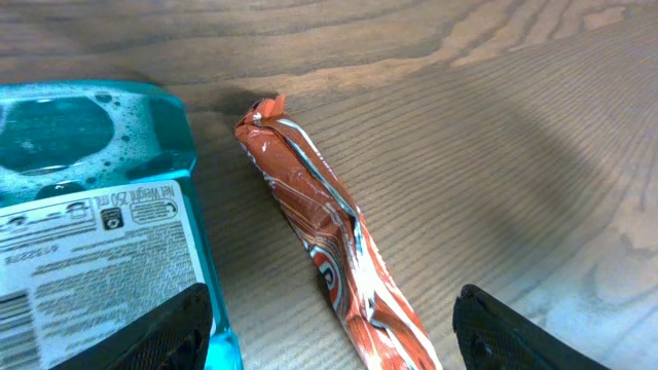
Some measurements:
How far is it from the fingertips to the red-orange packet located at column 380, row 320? 5.3 centimeters
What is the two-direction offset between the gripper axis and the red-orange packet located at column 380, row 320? right by 2.1 centimeters, down by 3.9 centimeters
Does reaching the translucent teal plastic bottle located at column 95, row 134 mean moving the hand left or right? left
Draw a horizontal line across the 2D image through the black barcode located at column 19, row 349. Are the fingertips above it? yes
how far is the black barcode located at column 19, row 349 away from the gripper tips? 8.2 centimeters
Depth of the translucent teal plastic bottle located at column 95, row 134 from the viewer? 10.5 centimeters
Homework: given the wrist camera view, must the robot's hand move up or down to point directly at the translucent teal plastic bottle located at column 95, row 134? up
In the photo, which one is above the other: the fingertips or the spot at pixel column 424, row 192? the spot at pixel column 424, row 192
